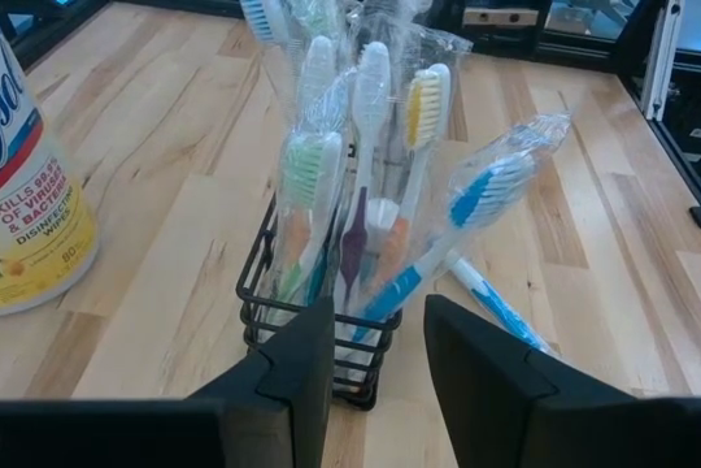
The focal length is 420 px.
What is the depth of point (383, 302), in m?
0.18
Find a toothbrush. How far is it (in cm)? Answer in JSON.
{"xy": [370, 105], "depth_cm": 15.4}
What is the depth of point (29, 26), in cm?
49.4
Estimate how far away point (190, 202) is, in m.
0.35
